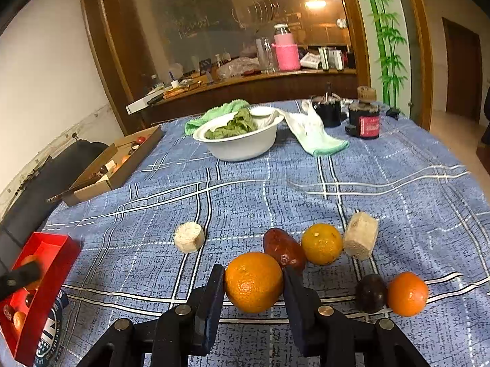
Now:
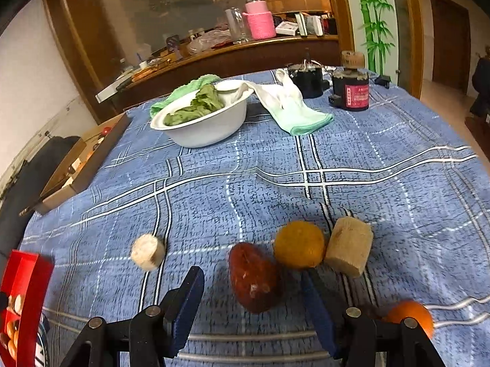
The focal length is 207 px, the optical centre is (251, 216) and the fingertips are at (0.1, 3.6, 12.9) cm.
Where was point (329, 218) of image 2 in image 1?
[342, 215]
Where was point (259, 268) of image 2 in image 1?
[288, 243]
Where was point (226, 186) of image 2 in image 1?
[263, 188]
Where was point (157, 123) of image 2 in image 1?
[198, 136]
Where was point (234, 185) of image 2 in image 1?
[269, 188]
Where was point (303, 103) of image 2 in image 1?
[324, 131]
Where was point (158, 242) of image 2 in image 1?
[200, 228]
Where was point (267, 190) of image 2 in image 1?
[296, 192]
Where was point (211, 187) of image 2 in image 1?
[250, 189]
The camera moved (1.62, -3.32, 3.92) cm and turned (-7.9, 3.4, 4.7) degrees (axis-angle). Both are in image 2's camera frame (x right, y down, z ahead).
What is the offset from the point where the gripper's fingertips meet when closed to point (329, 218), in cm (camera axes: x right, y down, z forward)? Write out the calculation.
Match in image 1: (342, 215)
Lens distortion: small
Corrected for the turn = (342, 215) rotated by (7.9, -3.4, -4.7) degrees = (327, 180)
Disparity in y = 180 - 218 = -38 px
Pixels from centre = 180 - 216 = -36 px
Depth = (focal length × move down - pixels from centre × move ahead) / disparity = (207 × (-3.32) - (-36) × 3.92) / (-38) = (-687.24 - (-141.12)) / (-38) = -546.12 / (-38) = 14.4 cm
Right of the camera ≈ 5.7 cm
Down from the camera ≈ 0.1 cm
From the fingertips = (right, down, depth) - fingertips = (5.7, 0.1, 14.4) - (0.1, 3.6, 12.9) = (5.6, -3.5, 1.5) cm
Would closing now pinch that exact spot? no
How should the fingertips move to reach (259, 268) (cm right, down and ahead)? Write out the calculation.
Match in image 1: (288, 243)
Lens distortion: small
Corrected for the turn = (288, 243) rotated by (7.9, -3.4, -4.7) degrees = (276, 212)
Disparity in y = 212 - 268 = -56 px
Pixels from centre = 212 - 216 = -4 px
Depth = (focal length × move down - pixels from centre × move ahead) / disparity = (207 × (-3.32) - (-4) × 3.92) / (-56) = (-687.24 - (-15.68)) / (-56) = -671.56 / (-56) = 12.0 cm
Right of the camera = (x - centre x) × depth / focal length = (259 - 251) × 12.0 / 207 = 0.5 cm
Down from the camera = (y - centre y) × depth / focal length = (268 - 216) × 12.0 / 207 = 3.0 cm
From the fingertips = (right, down, depth) - fingertips = (0.5, 3.0, 12.0) - (0.1, 3.6, 12.9) = (0.4, -0.6, -0.9) cm
Would closing now pinch that exact spot? yes
